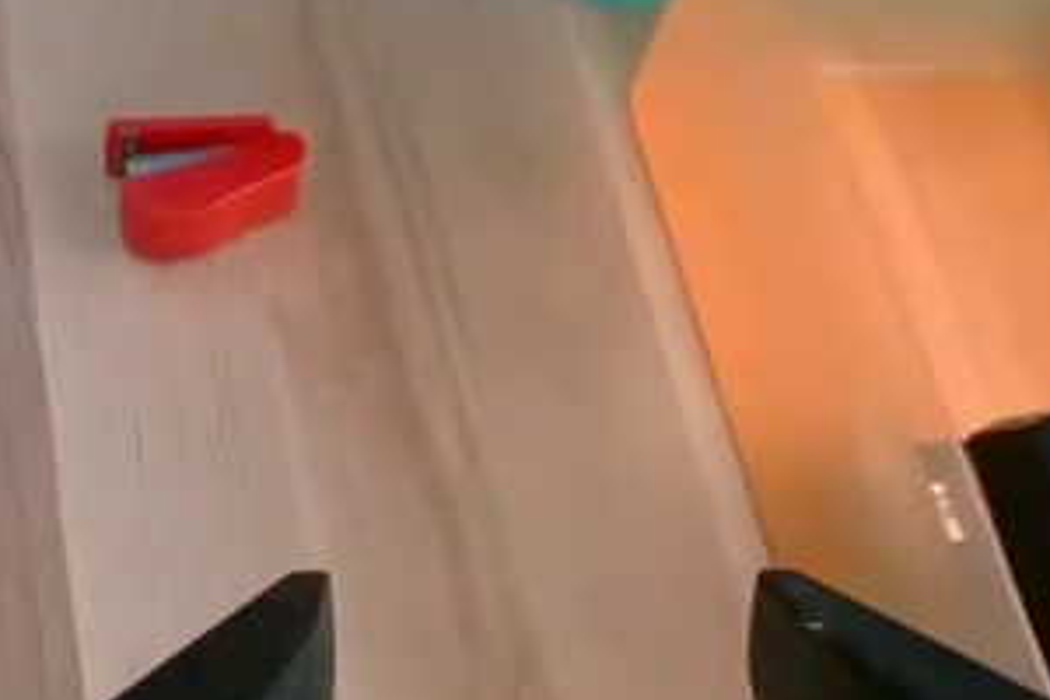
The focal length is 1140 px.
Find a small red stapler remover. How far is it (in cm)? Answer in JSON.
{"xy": [208, 173], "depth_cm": 22.4}
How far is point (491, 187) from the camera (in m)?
0.261
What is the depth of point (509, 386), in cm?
24.3
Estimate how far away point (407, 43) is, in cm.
27.0
